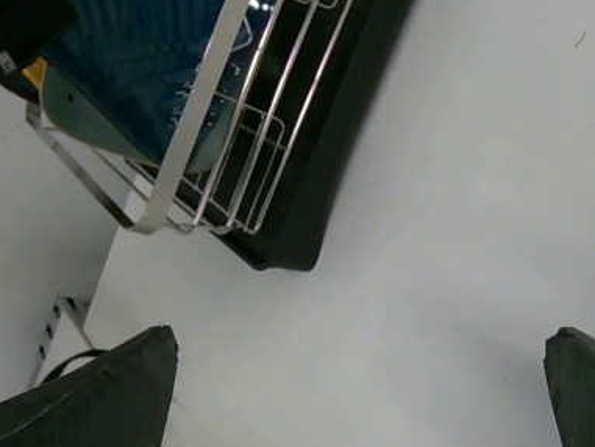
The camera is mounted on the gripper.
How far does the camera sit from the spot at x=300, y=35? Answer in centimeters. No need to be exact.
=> 39
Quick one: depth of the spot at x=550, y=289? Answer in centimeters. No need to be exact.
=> 31
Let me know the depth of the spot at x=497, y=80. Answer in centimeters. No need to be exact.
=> 37
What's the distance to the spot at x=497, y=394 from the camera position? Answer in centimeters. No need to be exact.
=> 32
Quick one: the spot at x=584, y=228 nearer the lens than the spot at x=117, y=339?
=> Yes.
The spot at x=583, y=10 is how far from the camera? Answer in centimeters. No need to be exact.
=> 33
